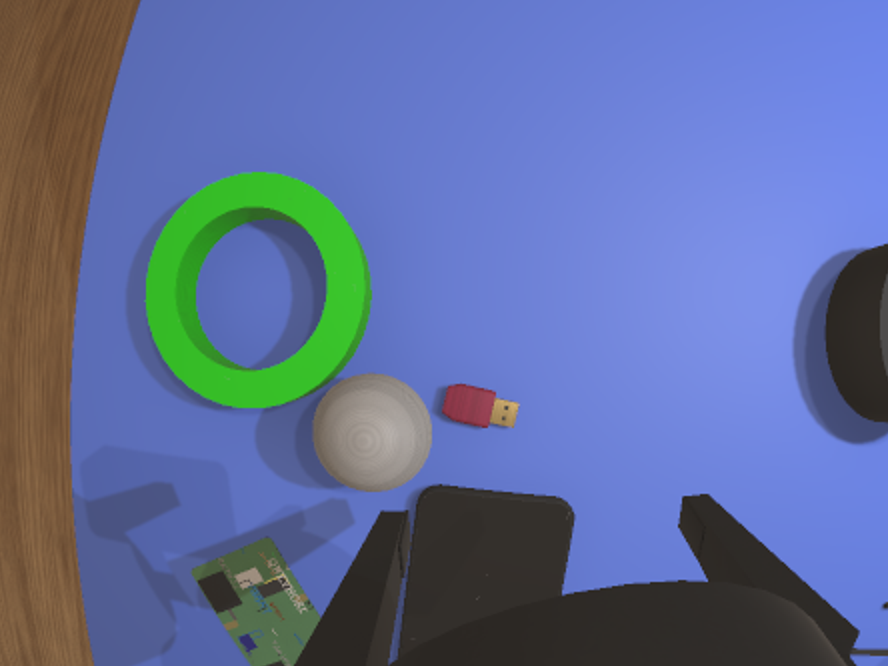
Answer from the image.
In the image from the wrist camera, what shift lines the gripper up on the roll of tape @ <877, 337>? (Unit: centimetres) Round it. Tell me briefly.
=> About 18 centimeters to the right and 2 centimeters up.
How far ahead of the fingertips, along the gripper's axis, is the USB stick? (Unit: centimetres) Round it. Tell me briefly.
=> 12 centimeters forward.
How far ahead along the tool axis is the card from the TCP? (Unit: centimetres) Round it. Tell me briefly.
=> Estimated 8 centimeters.
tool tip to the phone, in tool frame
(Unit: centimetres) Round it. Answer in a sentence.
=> The phone is 2 centimeters to the left, 8 centimeters down and 9 centimeters forward.
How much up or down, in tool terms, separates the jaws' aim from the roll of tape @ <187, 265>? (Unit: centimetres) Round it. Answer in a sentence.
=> You need 5 centimeters up.
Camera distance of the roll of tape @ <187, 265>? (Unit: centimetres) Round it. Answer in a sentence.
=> It's about 25 centimeters away.
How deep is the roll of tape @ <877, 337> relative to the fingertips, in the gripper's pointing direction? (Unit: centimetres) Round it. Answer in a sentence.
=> It's 10 centimeters.
